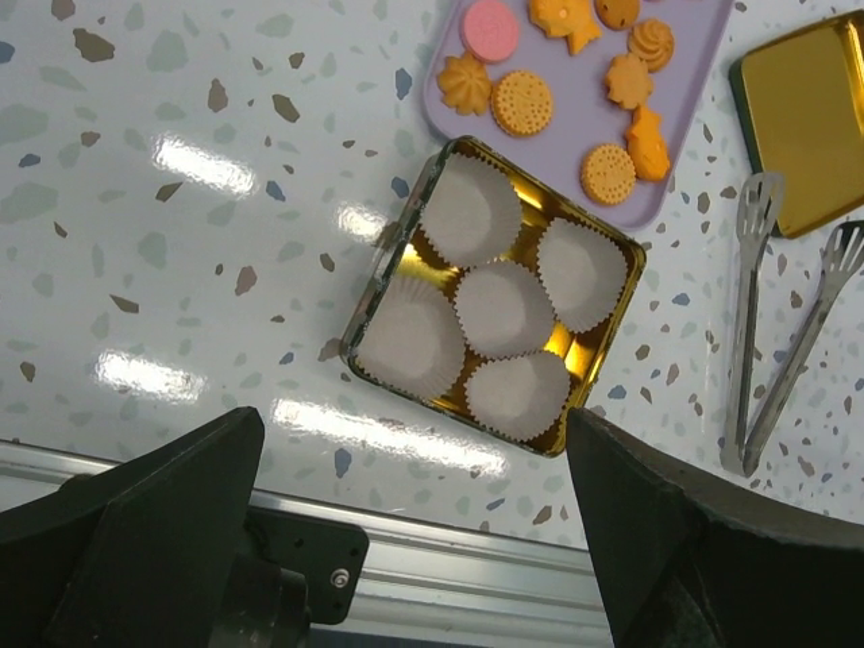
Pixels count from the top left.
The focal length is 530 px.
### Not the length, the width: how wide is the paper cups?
About 6.3cm

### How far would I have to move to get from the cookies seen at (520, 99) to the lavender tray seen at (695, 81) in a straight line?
About 17.4cm

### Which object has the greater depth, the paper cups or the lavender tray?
The lavender tray

